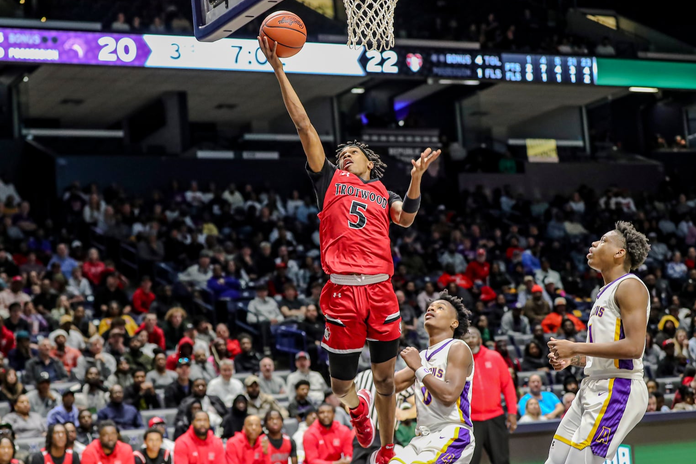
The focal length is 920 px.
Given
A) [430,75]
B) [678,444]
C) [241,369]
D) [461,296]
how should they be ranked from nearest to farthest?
[678,444]
[241,369]
[461,296]
[430,75]

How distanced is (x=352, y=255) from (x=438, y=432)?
1.22 metres

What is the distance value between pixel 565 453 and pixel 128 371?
7147 millimetres

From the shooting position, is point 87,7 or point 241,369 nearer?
point 241,369

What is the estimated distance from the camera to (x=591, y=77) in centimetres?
2003

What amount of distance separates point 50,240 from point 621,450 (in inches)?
416

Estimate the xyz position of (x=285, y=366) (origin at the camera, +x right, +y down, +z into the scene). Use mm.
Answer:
(-929, 1983, 13659)

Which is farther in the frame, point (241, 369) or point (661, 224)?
point (661, 224)

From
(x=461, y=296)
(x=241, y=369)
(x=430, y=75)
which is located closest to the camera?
(x=241, y=369)

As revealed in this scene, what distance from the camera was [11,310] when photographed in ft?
39.5

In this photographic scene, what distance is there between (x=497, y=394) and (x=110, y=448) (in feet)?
12.8

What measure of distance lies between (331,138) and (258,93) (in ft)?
7.22

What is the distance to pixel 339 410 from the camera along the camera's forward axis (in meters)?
11.1

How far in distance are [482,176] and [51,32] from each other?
39.3 ft

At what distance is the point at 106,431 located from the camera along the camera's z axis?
366 inches

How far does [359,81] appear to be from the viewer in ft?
71.8

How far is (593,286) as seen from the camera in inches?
714

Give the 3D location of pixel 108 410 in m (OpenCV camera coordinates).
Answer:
(-2.72, 2.02, 10.48)

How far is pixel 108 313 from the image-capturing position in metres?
13.1

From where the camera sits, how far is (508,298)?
55.7ft

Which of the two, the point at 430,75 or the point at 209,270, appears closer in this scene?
the point at 209,270

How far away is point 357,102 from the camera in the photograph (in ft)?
78.0

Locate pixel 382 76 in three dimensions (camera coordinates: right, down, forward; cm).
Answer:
(67, -302, 1794)
